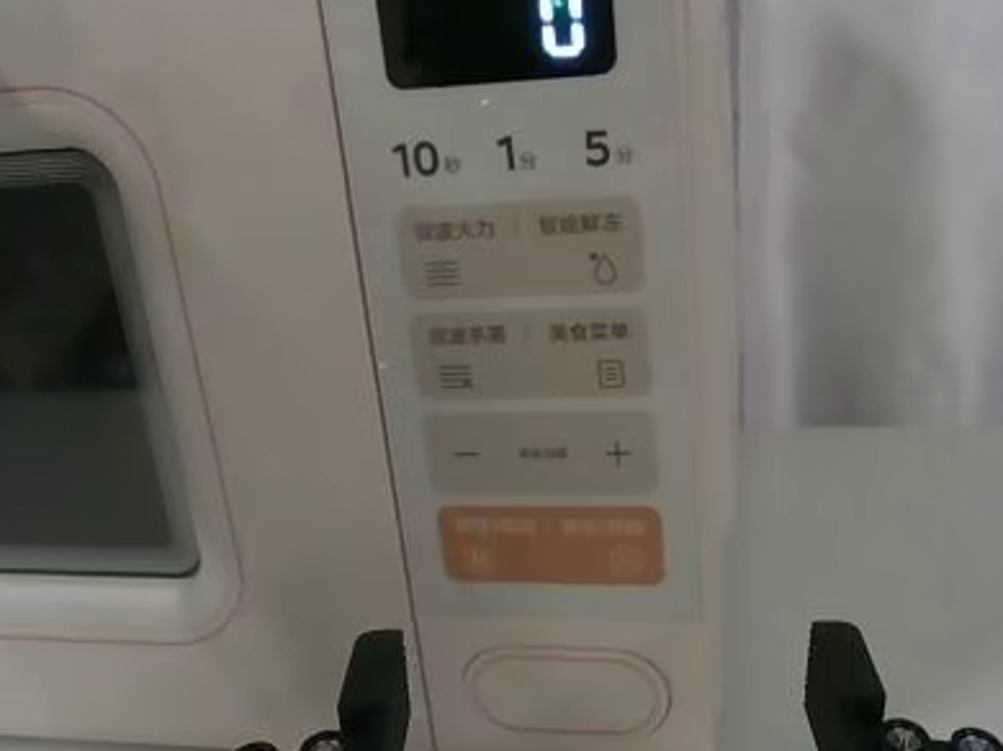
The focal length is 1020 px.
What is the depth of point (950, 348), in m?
0.572
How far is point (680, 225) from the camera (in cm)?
22.8
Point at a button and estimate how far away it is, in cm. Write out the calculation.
Pixel: (567, 690)
Edges: (466, 686), (669, 694)
Size in the image = √((669 − 466)² + (694 − 686)²) = 203 px
Actual size ≈ 5.6 cm
Distance from the camera = focal length × actual size / size in the image = 1020 × 5.6 / 203 = 28.1 cm
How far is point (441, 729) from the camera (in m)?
0.288
